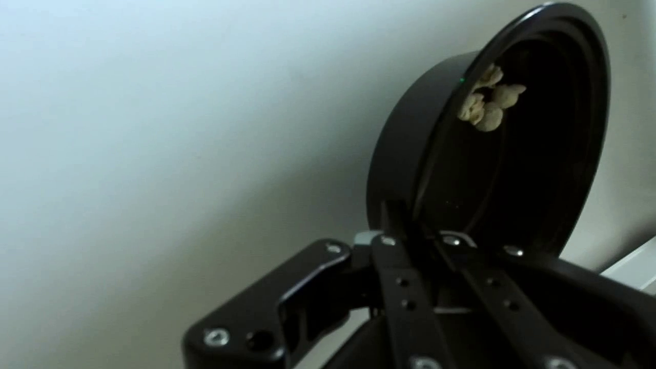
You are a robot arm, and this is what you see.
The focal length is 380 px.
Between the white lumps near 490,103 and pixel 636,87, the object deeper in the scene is pixel 636,87.
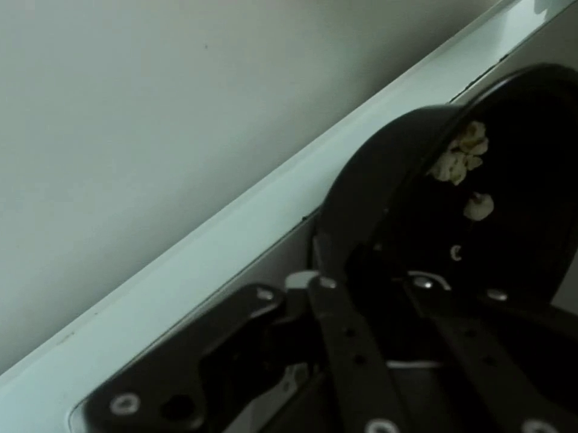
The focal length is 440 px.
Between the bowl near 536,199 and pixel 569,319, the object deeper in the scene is the bowl near 536,199.
